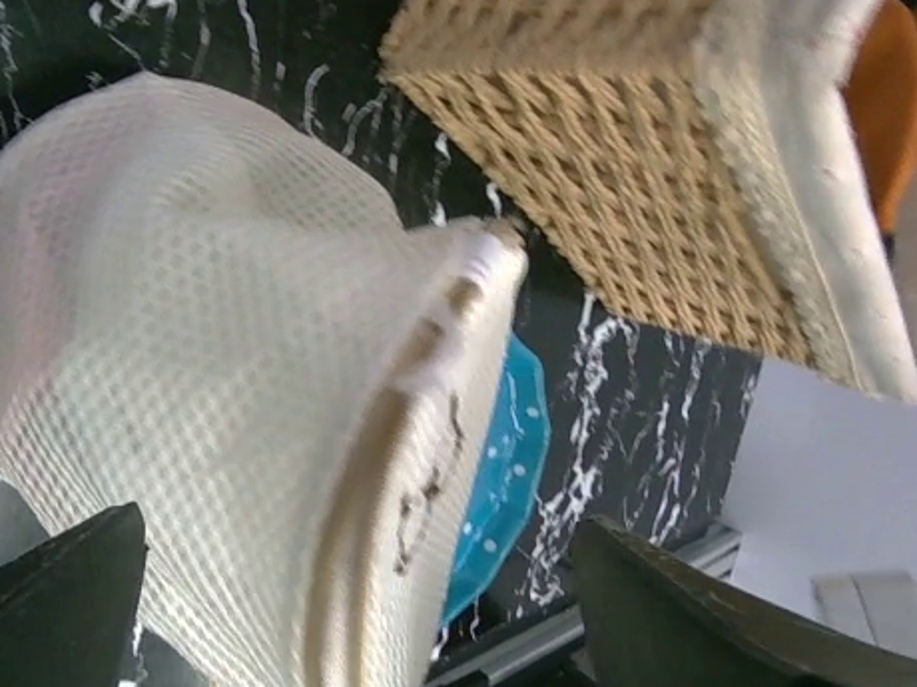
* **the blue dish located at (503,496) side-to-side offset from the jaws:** Right by 0.080 metres
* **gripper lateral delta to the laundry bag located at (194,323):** Left by 0.042 metres
